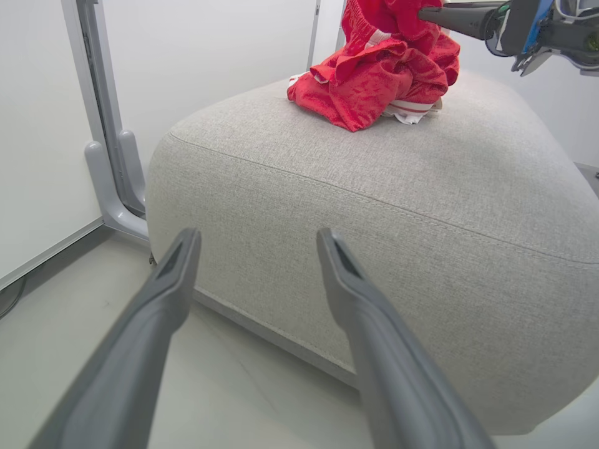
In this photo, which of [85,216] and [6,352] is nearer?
[6,352]

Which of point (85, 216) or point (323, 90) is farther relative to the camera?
point (85, 216)

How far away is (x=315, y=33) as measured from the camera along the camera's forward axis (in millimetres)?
1298

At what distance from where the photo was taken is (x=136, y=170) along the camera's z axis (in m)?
0.656

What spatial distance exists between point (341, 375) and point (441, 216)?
0.251 m

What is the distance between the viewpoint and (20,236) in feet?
1.518

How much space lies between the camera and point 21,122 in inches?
16.15

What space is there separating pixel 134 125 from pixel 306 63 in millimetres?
978

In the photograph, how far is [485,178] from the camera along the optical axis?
0.308 m

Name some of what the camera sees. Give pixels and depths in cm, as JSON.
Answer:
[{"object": "grey post", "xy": [100, 124], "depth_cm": 54.7}, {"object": "clothing", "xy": [375, 82], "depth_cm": 33.7}]

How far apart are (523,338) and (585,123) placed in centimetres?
121.0

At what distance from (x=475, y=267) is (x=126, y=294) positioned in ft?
1.888

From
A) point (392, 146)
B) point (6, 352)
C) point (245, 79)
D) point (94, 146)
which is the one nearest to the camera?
point (392, 146)

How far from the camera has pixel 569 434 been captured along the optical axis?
18.40 inches

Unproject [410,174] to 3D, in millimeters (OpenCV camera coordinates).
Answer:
(109, -50, 309)

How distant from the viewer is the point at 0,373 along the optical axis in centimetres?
41.1

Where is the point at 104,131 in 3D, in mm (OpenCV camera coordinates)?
(-393, -188, 570)

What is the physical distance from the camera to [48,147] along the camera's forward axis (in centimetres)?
46.3
